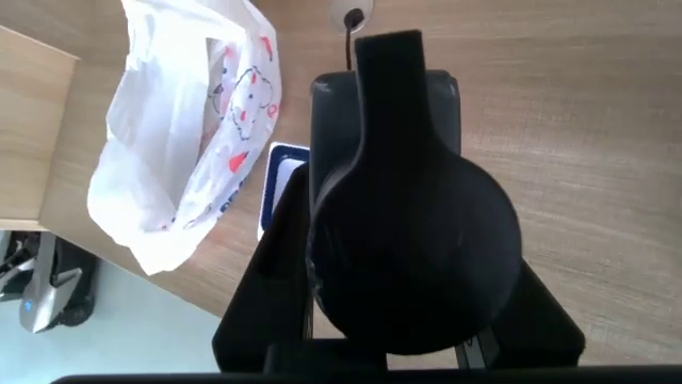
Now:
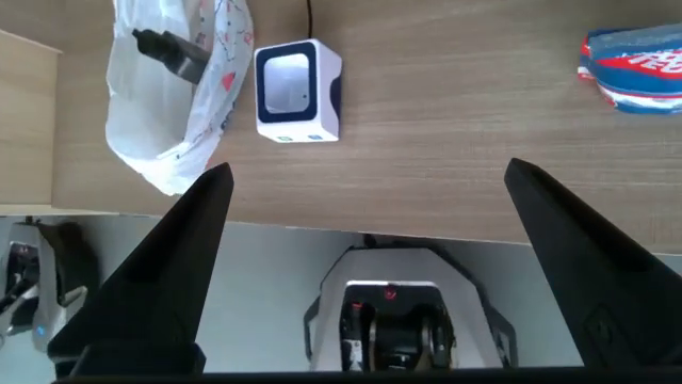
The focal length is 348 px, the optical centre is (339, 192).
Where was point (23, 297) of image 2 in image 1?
[19, 268]
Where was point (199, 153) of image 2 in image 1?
[190, 235]
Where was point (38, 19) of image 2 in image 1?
[61, 23]
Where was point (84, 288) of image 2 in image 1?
[79, 270]
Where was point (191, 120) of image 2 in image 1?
[182, 207]
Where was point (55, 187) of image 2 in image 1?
[45, 203]
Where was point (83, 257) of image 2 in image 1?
hidden
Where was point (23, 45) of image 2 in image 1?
[39, 49]
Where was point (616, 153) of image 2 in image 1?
out of view
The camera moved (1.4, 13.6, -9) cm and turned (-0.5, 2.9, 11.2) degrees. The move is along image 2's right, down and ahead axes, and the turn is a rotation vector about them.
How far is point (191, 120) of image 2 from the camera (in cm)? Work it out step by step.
Match in image 1: (182, 207)
Lens distortion: small
With the camera's turn undone = (182, 207) rotated by (0.5, -2.9, -11.2) degrees = (166, 237)
Disparity in y = 237 - 120 = 117 px
Pixels from centre = 237 - 192 = 45 px
Depth = (focal length × move down - pixels from centre × move ahead) / disparity = (348 × 13.6 - 45 × (-9)) / 117 = (4732.8 - (-405)) / 117 = 5137.8 / 117 = 43.9 cm
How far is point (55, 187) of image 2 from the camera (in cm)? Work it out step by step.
Match in image 1: (45, 203)
Lens distortion: small
With the camera's turn undone = (45, 203) rotated by (0.5, -2.9, -11.2) degrees = (22, 262)
Disparity in y = 262 - 187 = 75 px
Pixels from centre = 262 - 192 = 70 px
Depth = (focal length × move down - pixels from centre × move ahead) / disparity = (348 × 13.6 - 70 × (-9)) / 75 = (4732.8 - (-630)) / 75 = 5362.8 / 75 = 71.5 cm
